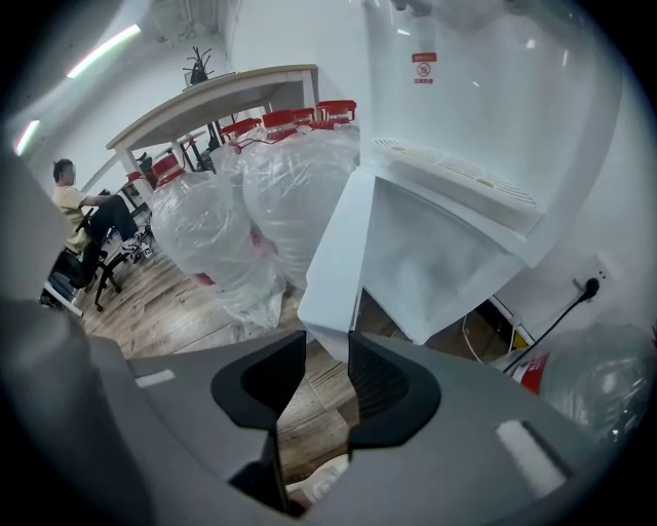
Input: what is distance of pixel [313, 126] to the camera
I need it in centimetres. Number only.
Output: 27.3
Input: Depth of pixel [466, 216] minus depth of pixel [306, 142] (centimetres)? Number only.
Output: -11.9
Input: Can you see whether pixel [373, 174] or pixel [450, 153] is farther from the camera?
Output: pixel [373, 174]
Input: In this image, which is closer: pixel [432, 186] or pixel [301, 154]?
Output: pixel [432, 186]
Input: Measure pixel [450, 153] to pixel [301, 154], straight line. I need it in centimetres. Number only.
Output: 24.9
